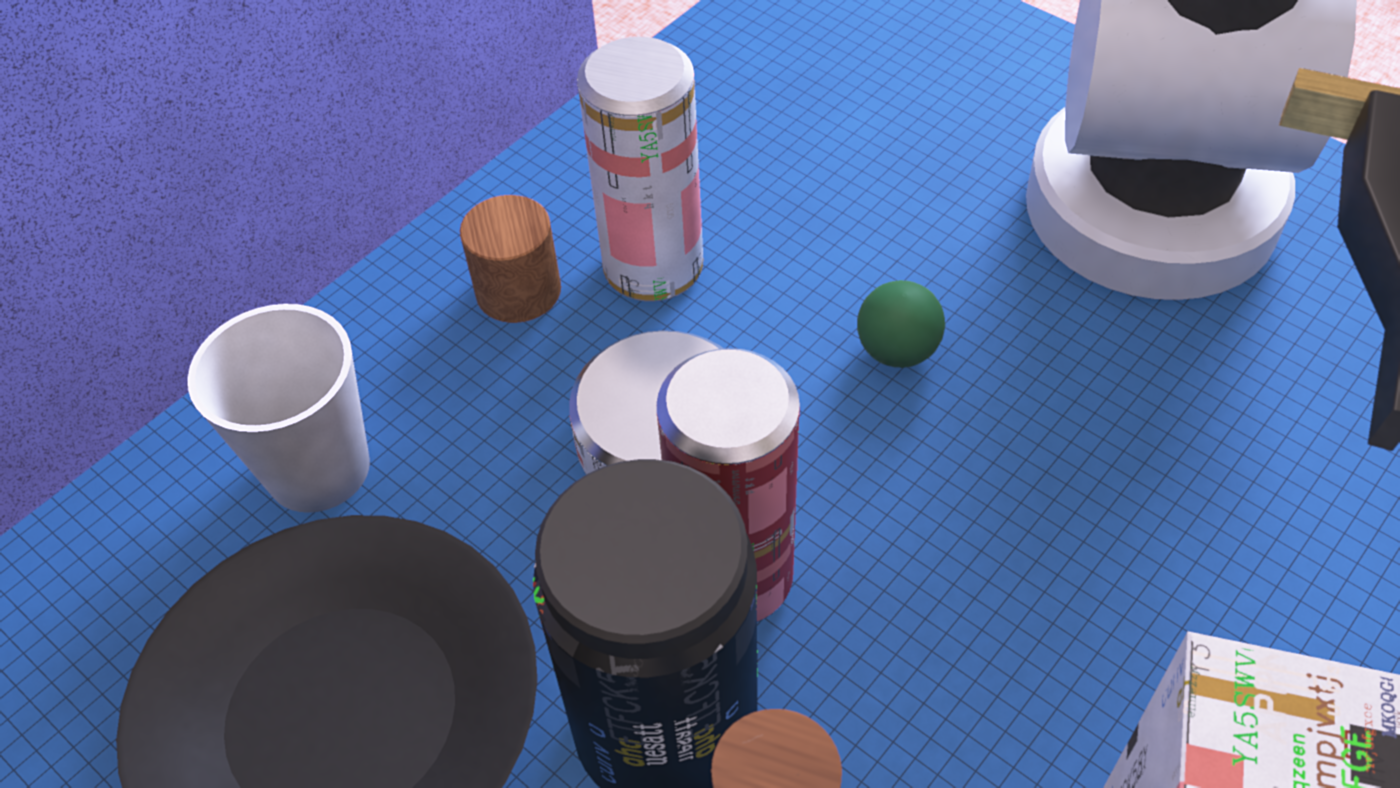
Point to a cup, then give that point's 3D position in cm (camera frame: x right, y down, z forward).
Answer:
[280,385], at (-19.6, -0.4, 63.5)

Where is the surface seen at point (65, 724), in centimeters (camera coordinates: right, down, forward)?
(-26.9, 14.0, 57.5)

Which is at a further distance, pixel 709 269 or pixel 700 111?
pixel 700 111

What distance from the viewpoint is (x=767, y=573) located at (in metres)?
0.56

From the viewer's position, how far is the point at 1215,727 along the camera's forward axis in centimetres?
33.0

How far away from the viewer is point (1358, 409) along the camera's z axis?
2.128ft

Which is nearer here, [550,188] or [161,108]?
[550,188]

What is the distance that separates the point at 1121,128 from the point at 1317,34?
89 mm

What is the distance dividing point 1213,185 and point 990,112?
0.16 meters

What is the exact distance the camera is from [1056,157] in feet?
2.33

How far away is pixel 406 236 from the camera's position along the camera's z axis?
741 mm

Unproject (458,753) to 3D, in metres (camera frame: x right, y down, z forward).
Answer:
(-0.098, 0.146, 0.552)

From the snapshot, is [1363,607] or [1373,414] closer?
[1373,414]

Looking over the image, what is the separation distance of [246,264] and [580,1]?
36.6 centimetres

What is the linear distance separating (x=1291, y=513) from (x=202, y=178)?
0.72m

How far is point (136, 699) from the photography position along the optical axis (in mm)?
558

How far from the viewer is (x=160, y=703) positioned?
562mm

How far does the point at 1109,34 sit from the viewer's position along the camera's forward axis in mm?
606
